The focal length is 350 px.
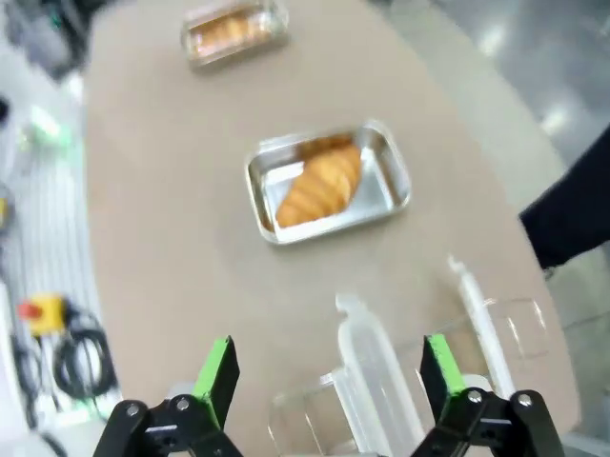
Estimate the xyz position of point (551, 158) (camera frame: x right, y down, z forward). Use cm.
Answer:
(122.3, -38.9, 139.0)

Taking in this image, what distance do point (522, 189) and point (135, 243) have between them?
5.024 ft

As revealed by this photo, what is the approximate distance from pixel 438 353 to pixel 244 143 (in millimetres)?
432

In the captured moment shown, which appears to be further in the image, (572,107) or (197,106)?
(572,107)

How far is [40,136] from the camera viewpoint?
0.647 m

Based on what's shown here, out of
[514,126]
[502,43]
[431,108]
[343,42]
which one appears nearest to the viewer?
[431,108]

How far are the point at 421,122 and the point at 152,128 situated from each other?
0.424 metres

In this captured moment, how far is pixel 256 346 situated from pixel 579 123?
2.074 m

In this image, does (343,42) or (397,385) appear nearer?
(397,385)

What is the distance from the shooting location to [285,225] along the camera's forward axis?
0.419m

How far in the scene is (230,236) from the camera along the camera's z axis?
440mm

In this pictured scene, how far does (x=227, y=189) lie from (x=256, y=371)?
241 mm

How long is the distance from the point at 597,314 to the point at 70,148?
2.035 m

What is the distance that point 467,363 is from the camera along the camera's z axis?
1.221 ft

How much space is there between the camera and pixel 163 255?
0.437 metres

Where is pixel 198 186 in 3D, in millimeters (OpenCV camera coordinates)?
(-149, -71, 466)

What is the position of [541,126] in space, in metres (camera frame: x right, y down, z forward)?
(1.236, -0.578, 1.453)

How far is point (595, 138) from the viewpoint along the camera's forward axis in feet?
4.629

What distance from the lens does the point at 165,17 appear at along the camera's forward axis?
2.018 feet

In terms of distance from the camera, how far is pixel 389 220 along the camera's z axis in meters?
0.435

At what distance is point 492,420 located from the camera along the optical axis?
3.14 inches

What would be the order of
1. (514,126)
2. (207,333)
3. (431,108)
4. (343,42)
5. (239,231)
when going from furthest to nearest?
(514,126) > (343,42) > (431,108) > (239,231) > (207,333)

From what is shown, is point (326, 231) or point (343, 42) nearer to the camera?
point (326, 231)
